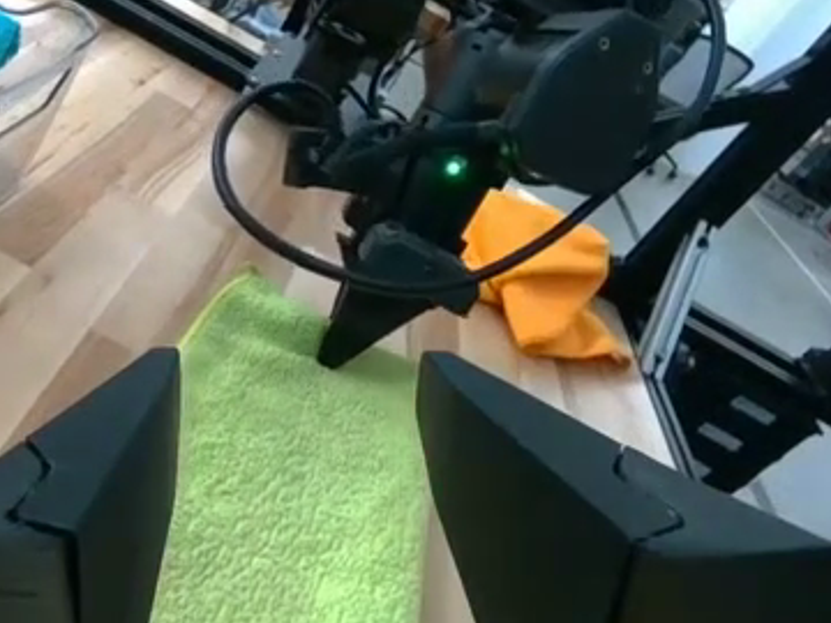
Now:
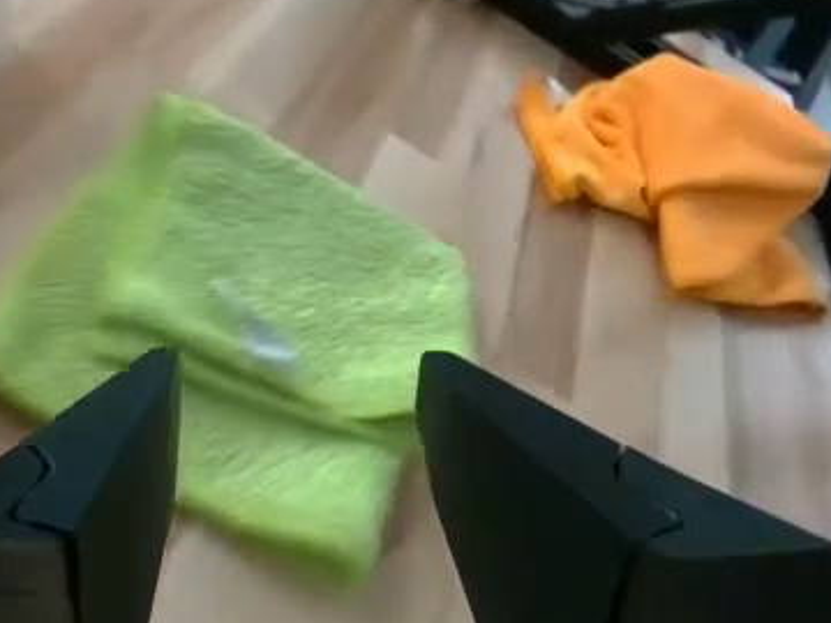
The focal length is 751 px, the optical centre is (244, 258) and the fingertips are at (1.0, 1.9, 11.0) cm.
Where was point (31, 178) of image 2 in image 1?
[62, 266]
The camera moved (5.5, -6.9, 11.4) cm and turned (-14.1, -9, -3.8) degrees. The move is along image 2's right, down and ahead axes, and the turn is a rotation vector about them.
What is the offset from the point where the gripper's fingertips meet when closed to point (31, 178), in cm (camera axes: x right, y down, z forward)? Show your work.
In image 1: (62, 266)
Lens distortion: small
Without the rotation = (62, 266) rotated by (14.1, 9, 3.8) degrees = (186, 71)
Shift in x = 186 − 31 = 155 px
Pixels from centre = 186 − 244 = -58 px
Depth = (focal length × move right − pixels from centre × move ahead) / shift = (751 × 5.5 − (-58) × 11.4) / 155 = (4130.5 − (-661.2)) / 155 = 4791.7 / 155 = 30.9 cm
Right of the camera = (x − centre x) × depth / focal length = (31 − 244) × 30.9 / 751 = -8.8 cm
Down from the camera = (y − centre y) × depth / focal length = (178 − 258) × 30.9 / 751 = -3.3 cm
From the fingertips = (right, down, depth) − fingertips = (-8.8, -3.3, 30.9) − (1.0, 1.9, 11.0) = (-9.8, -5.2, 19.9) cm
Between the fingers? no
